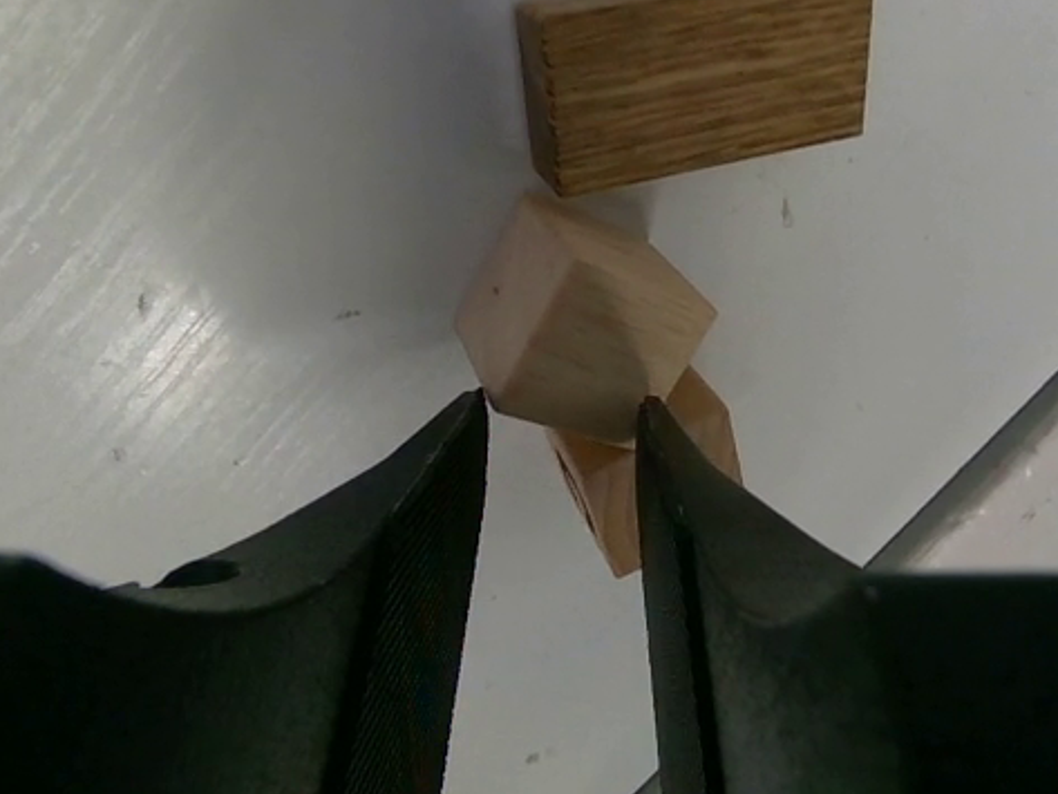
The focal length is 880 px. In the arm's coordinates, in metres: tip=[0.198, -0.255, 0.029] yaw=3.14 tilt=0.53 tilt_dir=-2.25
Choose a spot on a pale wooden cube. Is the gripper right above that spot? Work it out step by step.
Pale wooden cube: at (578, 323)
Going straight down, the gripper lands at: (557, 409)
Offset right in the image ≈ 0.003 m
Offset up in the image ≈ 0.017 m
Image right, in the arm's axes = (cos(yaw), sin(yaw)) = (cos(3.14), sin(3.14)) = (-1.000, 0.002)
Image up, in the arm's axes = (-sin(yaw), cos(yaw)) = (-0.002, -1.000)
Move = offset right · image right + offset up · image up = 0.003 · (-1.000, 0.002) + 0.017 · (-0.002, -1.000) = (-0.003, -0.017) m
Target = tip + move = (0.198, -0.255) + (-0.003, -0.017) = (0.195, -0.272) m
Distance to move = √((-0.003)² + (-0.017)²) = 0.017 m
Lined up (within 0.02 m)? 0.017 < 0.02, so yes
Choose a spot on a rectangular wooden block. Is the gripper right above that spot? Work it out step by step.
Rectangular wooden block: at (672, 77)
Going straight down, the gripper lands at: (557, 409)
Offset right in the image ≈ 0.024 m
Offset up in the image ≈ 0.052 m
Image right, in the arm's axes = (cos(yaw), sin(yaw)) = (cos(3.14), sin(3.14)) = (-1.000, 0.002)
Image up, in the arm's axes = (-sin(yaw), cos(yaw)) = (-0.002, -1.000)
Move = offset right · image right + offset up · image up = 0.024 · (-1.000, 0.002) + 0.052 · (-0.002, -1.000) = (-0.024, -0.052) m
Target = tip + move = (0.198, -0.255) + (-0.024, -0.052) = (0.174, -0.307) m
Distance to move = √((-0.024)² + (-0.052)²) = 0.057 m
Lined up (within 0.02 m)? 0.057 ≥ 0.02, so no
